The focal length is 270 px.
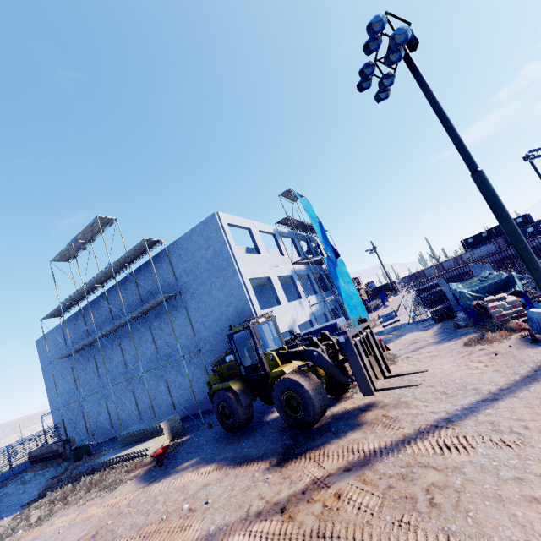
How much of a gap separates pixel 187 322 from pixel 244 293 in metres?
5.30

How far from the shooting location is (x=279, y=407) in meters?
9.80

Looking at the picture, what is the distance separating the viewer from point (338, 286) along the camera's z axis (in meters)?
26.9

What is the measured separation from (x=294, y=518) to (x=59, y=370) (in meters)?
31.3

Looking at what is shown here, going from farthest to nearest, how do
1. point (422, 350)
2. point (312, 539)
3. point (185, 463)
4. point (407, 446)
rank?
point (422, 350) → point (185, 463) → point (407, 446) → point (312, 539)

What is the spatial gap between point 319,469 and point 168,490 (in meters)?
5.70

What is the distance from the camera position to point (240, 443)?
1070 centimetres

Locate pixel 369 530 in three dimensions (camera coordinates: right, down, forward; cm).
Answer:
(170, 445, 463)

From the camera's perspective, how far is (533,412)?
5840 millimetres

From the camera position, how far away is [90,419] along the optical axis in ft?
81.5

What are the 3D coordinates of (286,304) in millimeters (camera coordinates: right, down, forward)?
(1219, 2531, 20000)

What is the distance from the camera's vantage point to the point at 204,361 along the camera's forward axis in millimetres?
18125

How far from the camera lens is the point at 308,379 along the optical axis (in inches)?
372

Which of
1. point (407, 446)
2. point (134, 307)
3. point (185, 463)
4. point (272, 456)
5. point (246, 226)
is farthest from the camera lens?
point (134, 307)

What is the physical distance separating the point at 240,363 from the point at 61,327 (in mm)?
24504

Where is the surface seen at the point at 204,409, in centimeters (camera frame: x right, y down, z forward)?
(-441, 936, 1820)

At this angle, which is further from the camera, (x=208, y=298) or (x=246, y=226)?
(x=246, y=226)

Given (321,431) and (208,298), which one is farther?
(208,298)

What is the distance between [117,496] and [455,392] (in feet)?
41.0

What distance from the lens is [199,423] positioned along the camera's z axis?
15570 millimetres

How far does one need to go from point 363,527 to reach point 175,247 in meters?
17.9

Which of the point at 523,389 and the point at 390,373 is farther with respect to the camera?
the point at 390,373

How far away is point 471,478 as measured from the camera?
4.79 m
